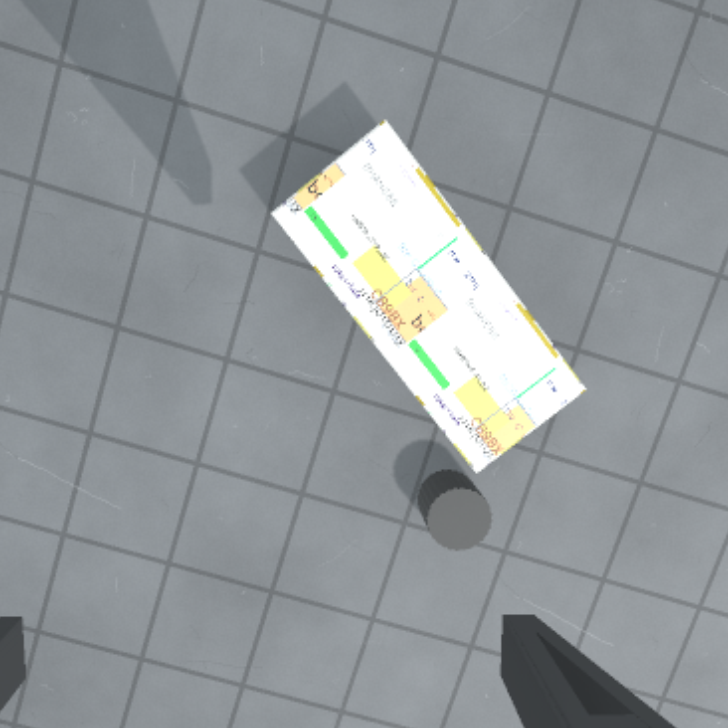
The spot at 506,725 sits 278 millimeters from the camera.
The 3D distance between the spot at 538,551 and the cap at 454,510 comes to 49 millimeters.
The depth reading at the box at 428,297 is 227 millimeters.
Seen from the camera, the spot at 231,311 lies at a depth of 250 millimeters.
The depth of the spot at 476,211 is 252 millimeters.
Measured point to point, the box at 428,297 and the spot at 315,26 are 98 millimeters apart.
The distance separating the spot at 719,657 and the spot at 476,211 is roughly 193 millimeters.
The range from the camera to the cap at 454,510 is 241 millimeters.
